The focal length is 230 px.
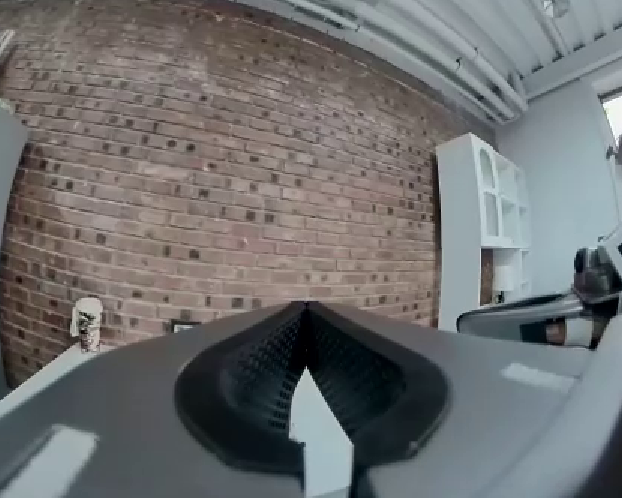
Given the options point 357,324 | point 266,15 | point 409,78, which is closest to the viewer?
point 357,324

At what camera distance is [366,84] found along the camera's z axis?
1070mm

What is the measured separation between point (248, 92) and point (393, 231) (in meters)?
0.982

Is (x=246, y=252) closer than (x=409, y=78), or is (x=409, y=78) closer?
(x=246, y=252)

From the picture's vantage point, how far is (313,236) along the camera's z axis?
0.966 metres

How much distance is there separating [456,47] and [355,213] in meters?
1.252

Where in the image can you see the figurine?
(87, 324)

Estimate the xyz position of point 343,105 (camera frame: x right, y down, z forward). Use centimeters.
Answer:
(18.0, -73.1, 100.9)

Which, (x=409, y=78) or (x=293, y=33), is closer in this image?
(x=293, y=33)

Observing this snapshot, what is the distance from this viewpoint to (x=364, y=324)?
0.299 ft

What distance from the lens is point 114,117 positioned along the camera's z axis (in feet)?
1.955

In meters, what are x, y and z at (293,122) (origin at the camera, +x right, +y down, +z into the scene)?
(-0.079, -0.561, 0.899)

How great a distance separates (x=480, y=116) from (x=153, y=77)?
8.569 ft

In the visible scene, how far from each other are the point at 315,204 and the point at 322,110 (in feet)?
1.575

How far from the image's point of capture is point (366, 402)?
7.8cm

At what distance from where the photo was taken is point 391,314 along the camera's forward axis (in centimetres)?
116.2

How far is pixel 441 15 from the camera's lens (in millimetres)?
903

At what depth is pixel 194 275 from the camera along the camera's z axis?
0.778 m
